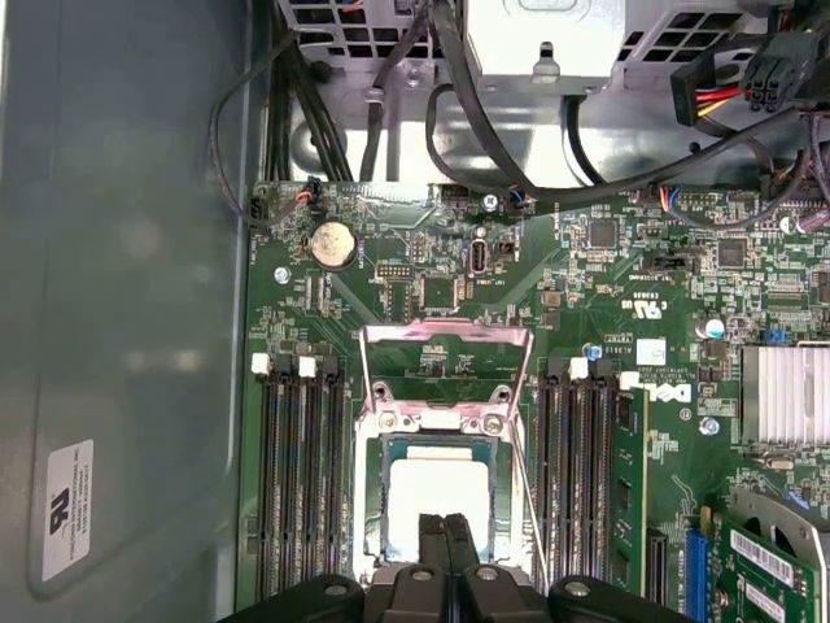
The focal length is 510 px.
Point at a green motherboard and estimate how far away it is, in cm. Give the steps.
Position in the image: (636, 308)
Edges: (243, 394), (742, 407)
Size in the image = √((742 - 243)² + (407 - 394)²) = 499 px
Physical size ≈ 22.6 cm
Depth = focal length × physical size / size in the image = 510 × 22.6 / 499 = 23.1 cm
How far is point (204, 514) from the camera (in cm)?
20.4
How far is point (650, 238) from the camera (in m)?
0.233
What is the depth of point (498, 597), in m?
0.096
